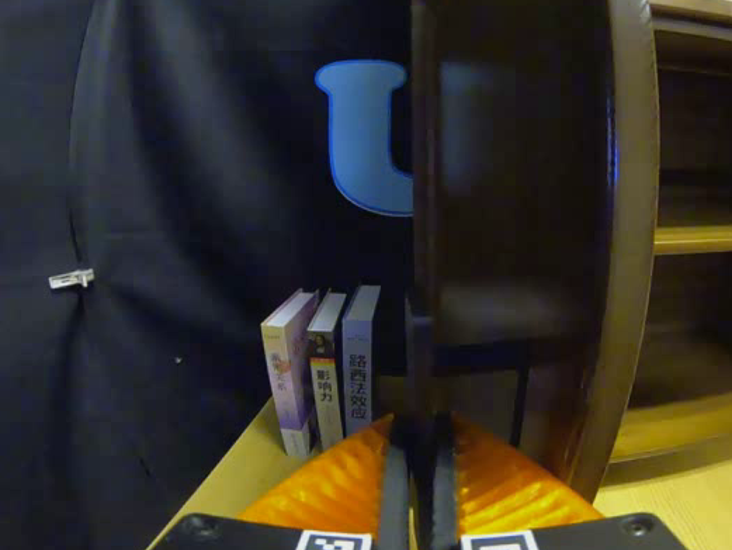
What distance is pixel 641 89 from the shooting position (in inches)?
4.05

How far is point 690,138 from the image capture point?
0.56 metres

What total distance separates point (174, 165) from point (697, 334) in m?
1.05

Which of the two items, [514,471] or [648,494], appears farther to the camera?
[648,494]

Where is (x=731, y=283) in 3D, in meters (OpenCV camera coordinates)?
(0.672, 0.052, 0.639)

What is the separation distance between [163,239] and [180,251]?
0.04 metres

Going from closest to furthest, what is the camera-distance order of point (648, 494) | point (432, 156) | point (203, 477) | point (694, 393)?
point (432, 156) → point (648, 494) → point (694, 393) → point (203, 477)

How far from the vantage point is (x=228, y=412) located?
0.95 metres

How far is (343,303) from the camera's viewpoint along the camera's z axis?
0.63 meters

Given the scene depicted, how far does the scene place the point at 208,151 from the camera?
2.524 ft

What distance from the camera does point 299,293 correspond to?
0.69m

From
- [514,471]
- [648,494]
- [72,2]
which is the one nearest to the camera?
[514,471]

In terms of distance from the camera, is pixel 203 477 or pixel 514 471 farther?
pixel 203 477

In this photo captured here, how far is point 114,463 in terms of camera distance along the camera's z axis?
0.85 m

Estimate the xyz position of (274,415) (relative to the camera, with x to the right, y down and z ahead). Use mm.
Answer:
(-158, 274, 724)

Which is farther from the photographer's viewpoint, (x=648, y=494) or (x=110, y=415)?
(x=110, y=415)

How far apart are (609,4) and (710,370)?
70.0 cm

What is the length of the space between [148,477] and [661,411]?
1.09m

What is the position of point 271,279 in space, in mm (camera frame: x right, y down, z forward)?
(-179, 13, 844)

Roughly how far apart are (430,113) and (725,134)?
2.017ft

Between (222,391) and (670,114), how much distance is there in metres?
1.06

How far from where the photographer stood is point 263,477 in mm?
557

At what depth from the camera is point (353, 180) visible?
0.76 meters
